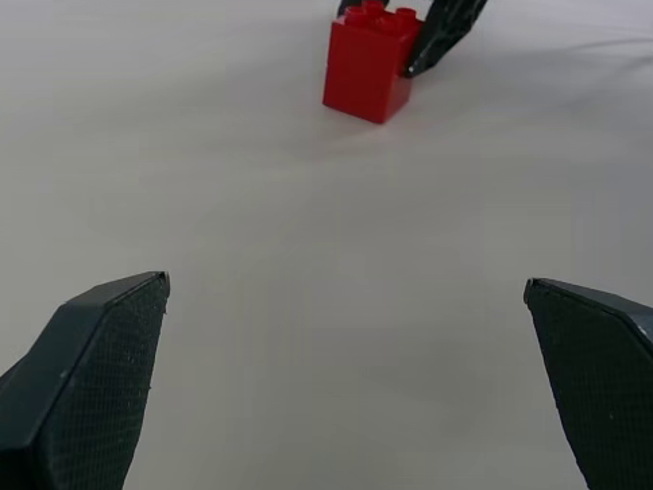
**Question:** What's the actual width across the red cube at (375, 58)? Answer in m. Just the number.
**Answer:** 0.037

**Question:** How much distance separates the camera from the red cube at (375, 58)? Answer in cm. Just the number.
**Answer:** 24.1

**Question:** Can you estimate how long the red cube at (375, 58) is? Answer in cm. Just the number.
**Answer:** 5.3

